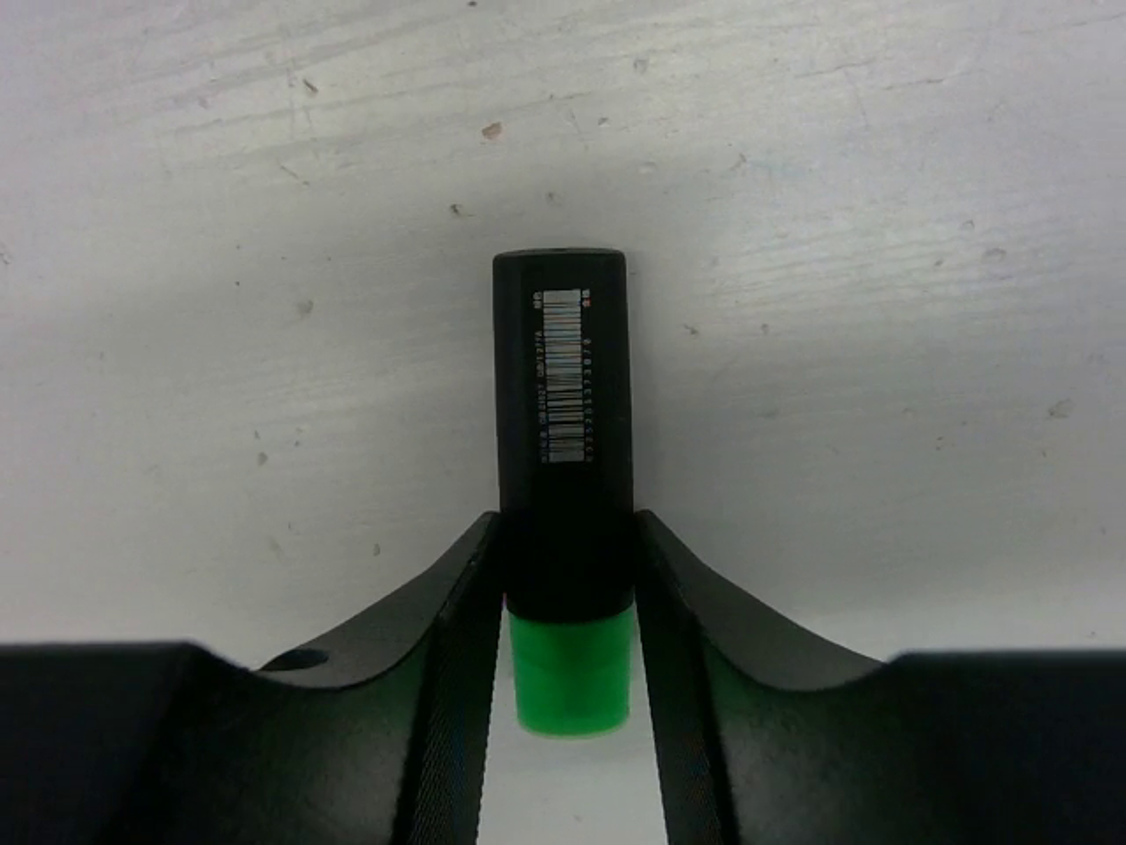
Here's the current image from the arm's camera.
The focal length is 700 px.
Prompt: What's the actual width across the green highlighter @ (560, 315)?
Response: roughly 25 mm

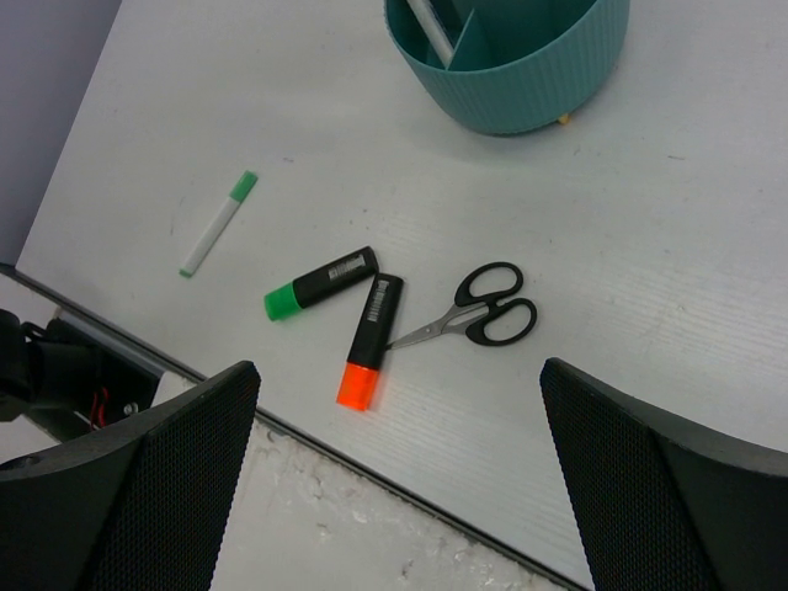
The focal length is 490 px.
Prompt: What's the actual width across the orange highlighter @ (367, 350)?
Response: roughly 25 mm

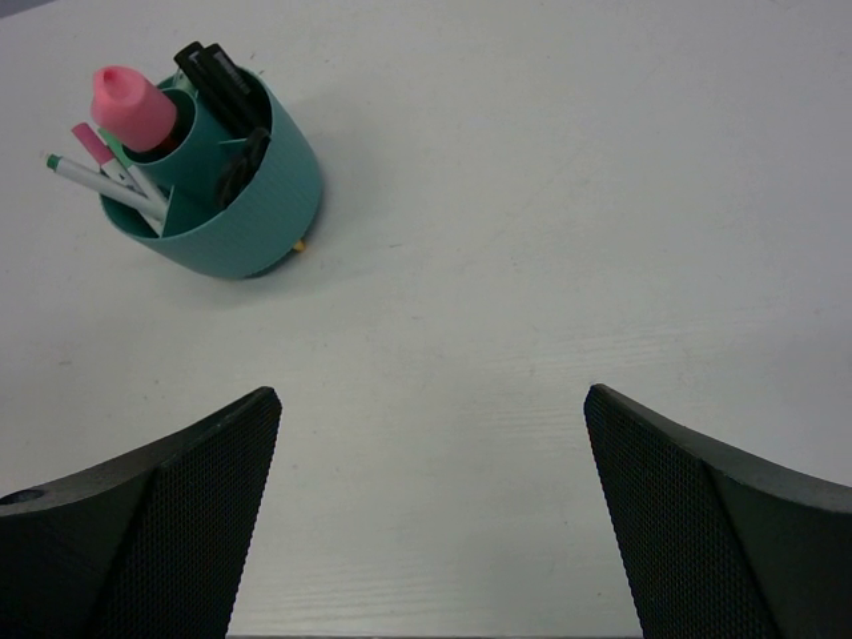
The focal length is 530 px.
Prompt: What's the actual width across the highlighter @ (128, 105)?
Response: roughly 39 mm

